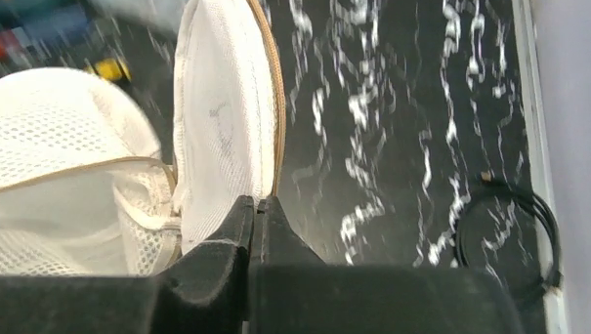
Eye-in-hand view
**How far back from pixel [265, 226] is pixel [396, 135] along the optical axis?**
Estimated 42.1 cm.

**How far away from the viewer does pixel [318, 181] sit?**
Depth: 49.3 cm.

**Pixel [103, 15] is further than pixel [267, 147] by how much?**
Approximately 33.9 cm.

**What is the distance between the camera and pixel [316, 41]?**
Close to 54.5 cm.

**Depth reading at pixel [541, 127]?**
58.9 cm.

